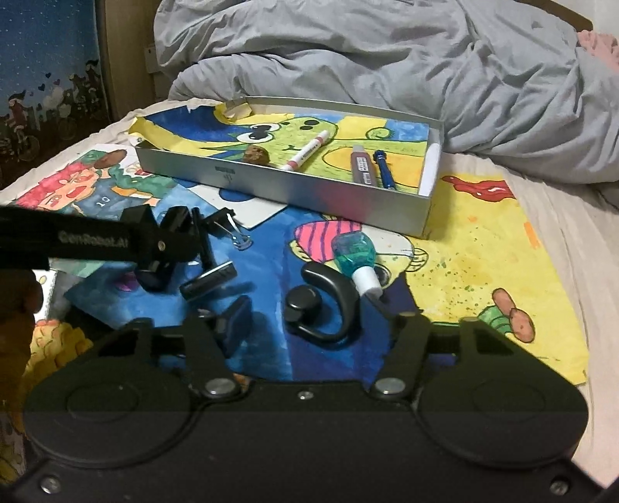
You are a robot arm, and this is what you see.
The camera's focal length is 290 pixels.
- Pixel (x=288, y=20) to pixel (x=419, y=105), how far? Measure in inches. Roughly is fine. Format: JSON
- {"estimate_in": 13}
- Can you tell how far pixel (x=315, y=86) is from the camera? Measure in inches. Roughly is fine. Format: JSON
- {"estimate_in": 17}
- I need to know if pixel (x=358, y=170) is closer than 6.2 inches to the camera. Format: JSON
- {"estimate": false}
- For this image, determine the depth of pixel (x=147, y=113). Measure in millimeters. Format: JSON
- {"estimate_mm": 584}
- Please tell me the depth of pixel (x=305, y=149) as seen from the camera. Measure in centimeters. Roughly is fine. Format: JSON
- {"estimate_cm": 32}
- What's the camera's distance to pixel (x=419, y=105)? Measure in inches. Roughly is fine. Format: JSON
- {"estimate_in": 15}
